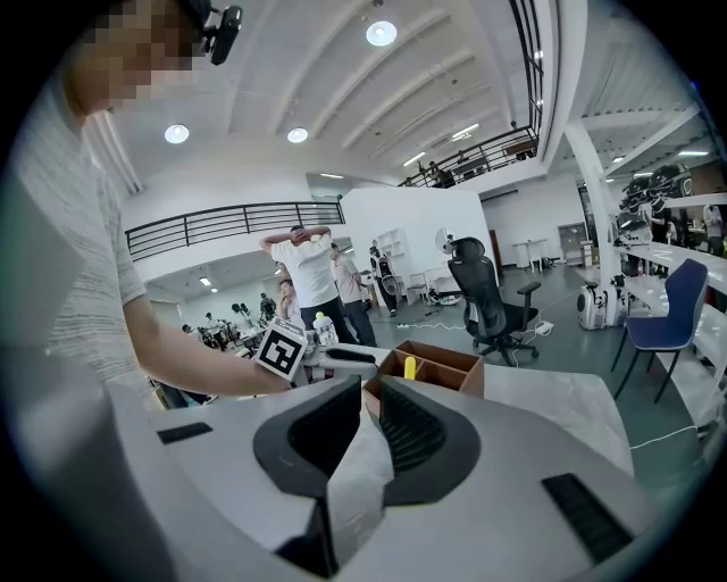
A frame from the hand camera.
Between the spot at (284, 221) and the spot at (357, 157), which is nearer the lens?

spot at (284, 221)

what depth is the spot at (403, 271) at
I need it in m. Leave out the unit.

4.36

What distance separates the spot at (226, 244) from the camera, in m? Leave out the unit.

3.33

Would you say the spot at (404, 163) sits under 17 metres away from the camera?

yep

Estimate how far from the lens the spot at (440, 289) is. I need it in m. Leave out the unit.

3.69

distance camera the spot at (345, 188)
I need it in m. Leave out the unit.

6.02

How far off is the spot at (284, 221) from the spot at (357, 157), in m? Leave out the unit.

4.30

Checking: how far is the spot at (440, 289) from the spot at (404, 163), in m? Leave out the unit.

6.61

